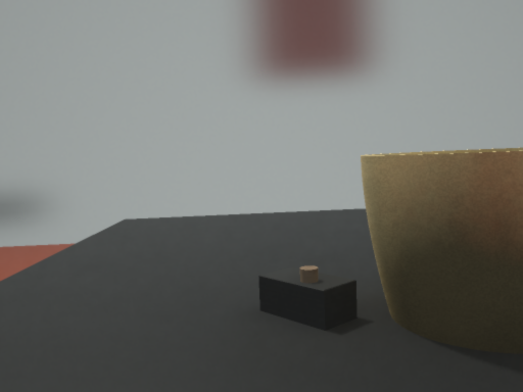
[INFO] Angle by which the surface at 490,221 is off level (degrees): 83
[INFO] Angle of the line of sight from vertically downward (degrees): 85
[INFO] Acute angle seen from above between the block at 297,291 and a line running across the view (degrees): 48
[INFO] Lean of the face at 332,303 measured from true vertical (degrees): 0
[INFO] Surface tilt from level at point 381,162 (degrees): 88
